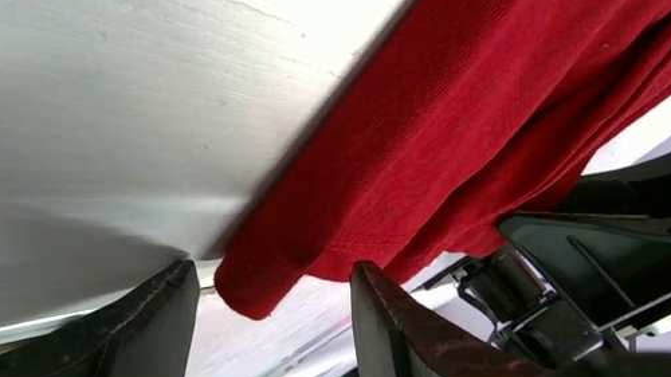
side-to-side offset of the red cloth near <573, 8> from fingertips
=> 7.9 cm to the right
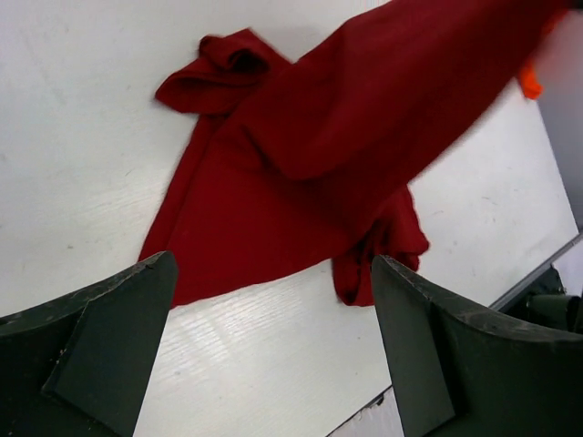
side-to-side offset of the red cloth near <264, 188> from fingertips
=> 1.5 cm to the left
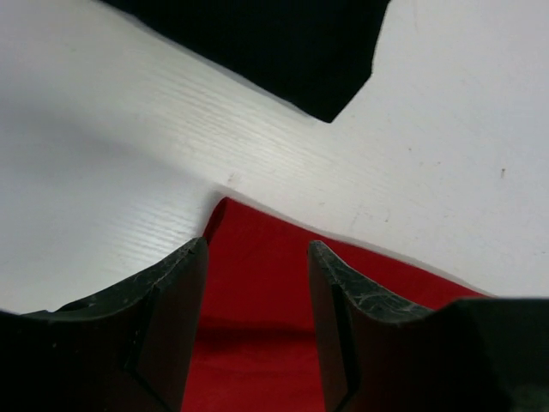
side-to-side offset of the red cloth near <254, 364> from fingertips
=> 0.6 cm to the left
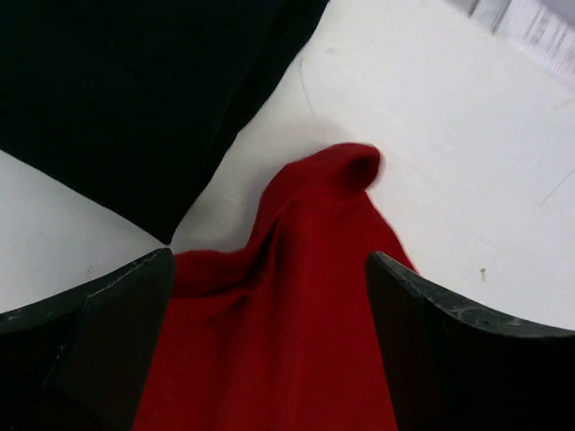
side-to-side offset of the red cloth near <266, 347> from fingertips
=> 0.4 cm to the left
